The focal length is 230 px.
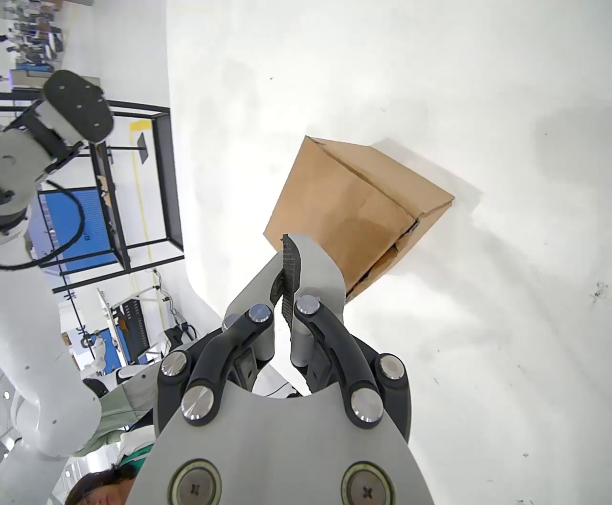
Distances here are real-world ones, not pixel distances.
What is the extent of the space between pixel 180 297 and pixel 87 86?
292.1 centimetres

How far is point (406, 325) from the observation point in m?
0.206

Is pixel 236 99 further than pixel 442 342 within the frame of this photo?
Yes

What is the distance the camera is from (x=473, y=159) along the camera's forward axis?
0.472 ft

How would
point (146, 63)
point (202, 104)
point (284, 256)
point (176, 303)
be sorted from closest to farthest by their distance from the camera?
point (284, 256) → point (202, 104) → point (146, 63) → point (176, 303)

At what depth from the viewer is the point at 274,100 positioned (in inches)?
9.79

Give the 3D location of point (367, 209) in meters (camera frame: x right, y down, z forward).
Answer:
(0.037, -0.020, 0.119)

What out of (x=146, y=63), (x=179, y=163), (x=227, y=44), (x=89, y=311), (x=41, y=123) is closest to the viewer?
(x=41, y=123)

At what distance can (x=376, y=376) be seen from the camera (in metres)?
0.066

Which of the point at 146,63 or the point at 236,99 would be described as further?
the point at 146,63

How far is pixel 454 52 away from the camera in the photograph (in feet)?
0.441

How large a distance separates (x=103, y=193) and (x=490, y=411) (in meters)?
1.601

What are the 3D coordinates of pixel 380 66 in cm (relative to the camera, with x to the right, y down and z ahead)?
(6.6, -13.8, 16.7)

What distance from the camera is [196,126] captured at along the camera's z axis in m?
0.375

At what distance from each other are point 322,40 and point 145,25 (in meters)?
2.264

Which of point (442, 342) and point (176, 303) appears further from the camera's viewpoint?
point (176, 303)

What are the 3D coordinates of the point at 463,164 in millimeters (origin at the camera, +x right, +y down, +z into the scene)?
(114, -56, 148)

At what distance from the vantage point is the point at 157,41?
4.900 ft

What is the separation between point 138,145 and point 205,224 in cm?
288.0

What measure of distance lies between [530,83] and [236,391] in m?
0.206

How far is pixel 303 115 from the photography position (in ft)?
0.750

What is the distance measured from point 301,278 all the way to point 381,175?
80mm

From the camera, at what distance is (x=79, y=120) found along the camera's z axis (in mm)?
184
